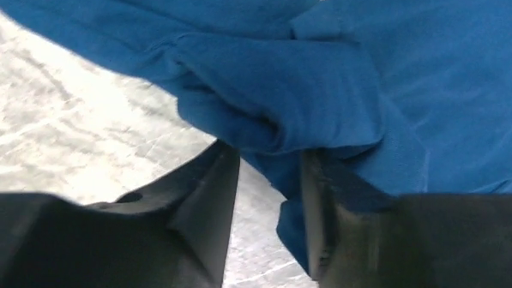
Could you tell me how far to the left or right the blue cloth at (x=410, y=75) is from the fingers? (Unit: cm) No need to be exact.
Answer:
Something like 7 cm to the right.
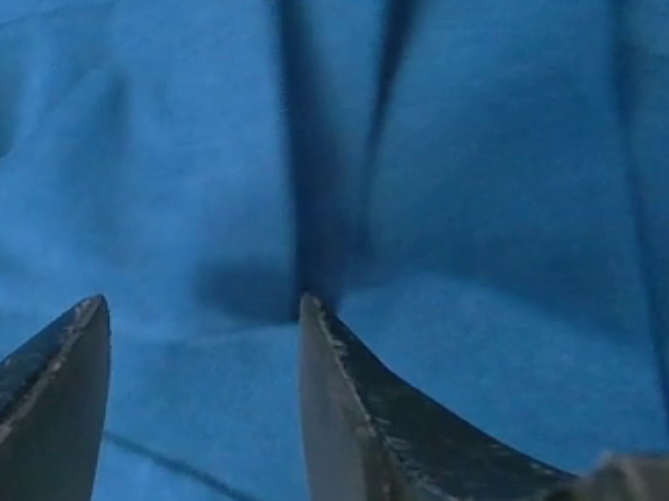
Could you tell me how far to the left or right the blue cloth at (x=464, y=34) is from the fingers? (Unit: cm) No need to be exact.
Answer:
Something like 4 cm to the right.
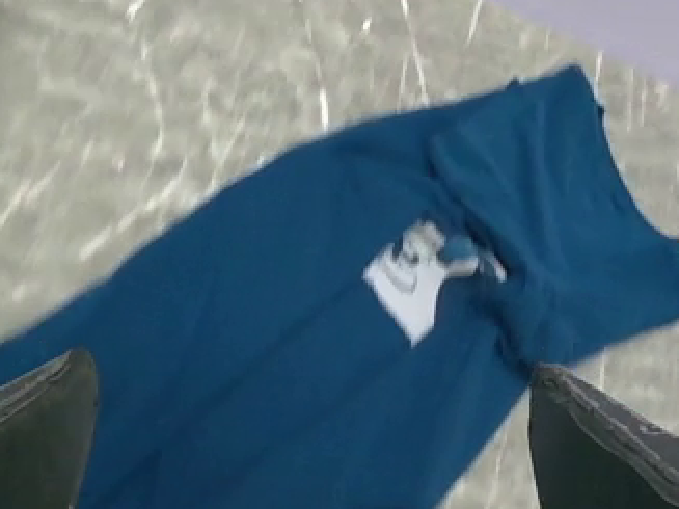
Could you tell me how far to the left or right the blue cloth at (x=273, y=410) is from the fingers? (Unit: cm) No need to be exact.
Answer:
Something like 3 cm to the left.
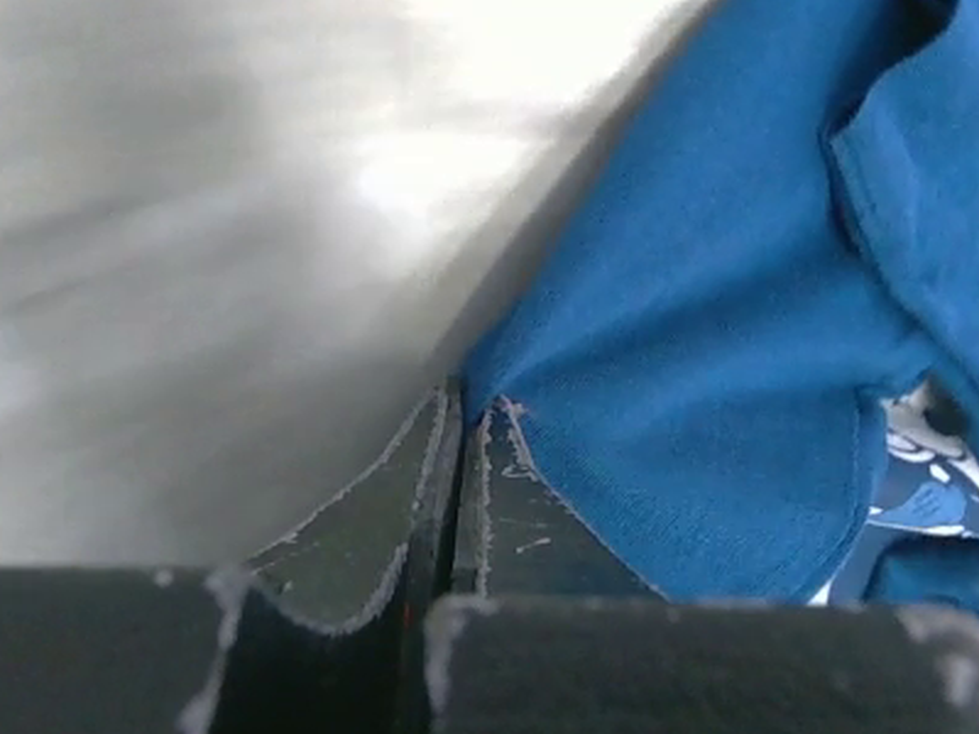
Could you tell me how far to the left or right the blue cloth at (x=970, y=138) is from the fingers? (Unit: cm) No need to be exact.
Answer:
Something like 11 cm to the right.
